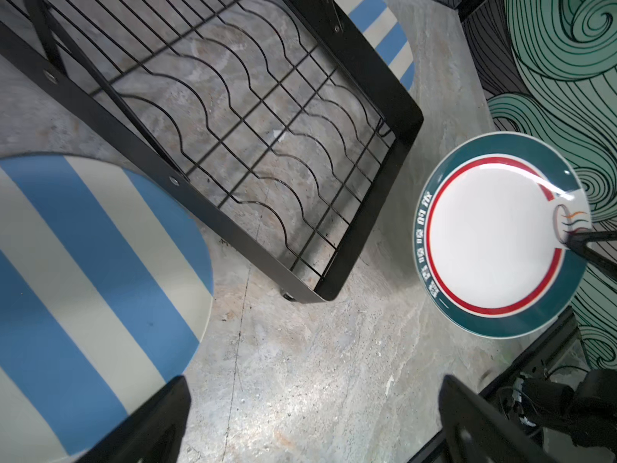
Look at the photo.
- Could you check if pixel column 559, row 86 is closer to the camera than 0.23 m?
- No
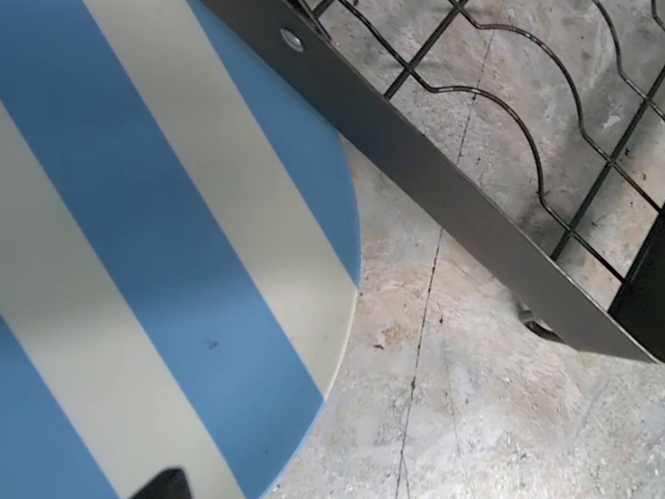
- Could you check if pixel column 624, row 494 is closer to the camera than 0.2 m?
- No
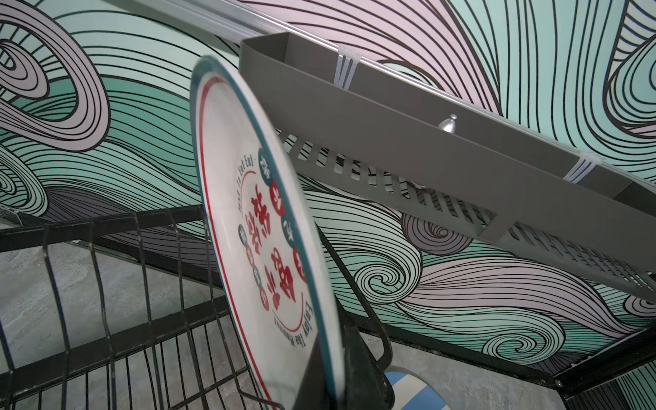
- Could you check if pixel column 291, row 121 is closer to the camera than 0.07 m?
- No
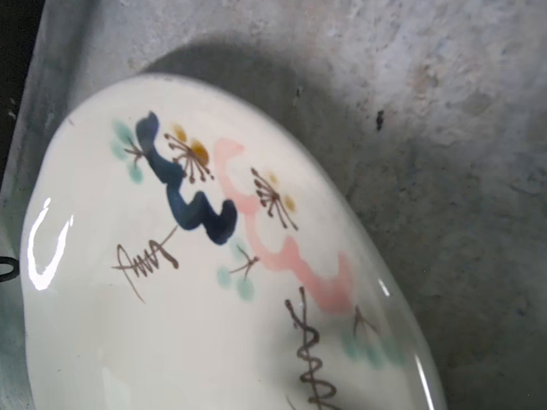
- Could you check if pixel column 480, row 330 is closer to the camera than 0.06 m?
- No
